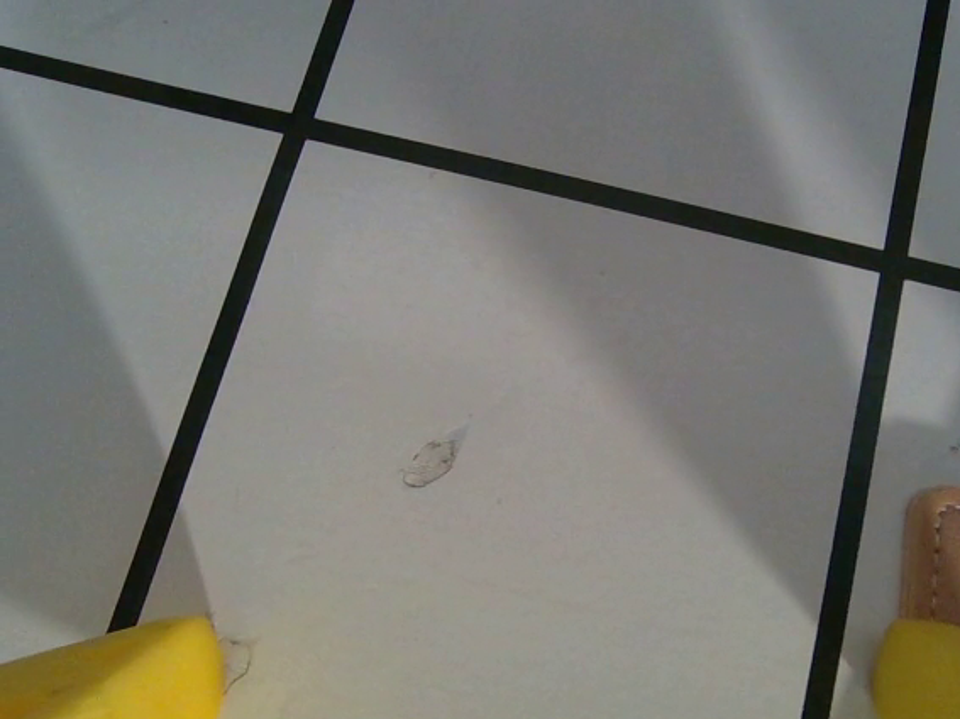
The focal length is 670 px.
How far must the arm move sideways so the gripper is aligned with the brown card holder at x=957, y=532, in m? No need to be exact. 0.06 right
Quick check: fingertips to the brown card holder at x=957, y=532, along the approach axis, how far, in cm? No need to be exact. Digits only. 1
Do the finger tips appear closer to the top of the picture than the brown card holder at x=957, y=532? no
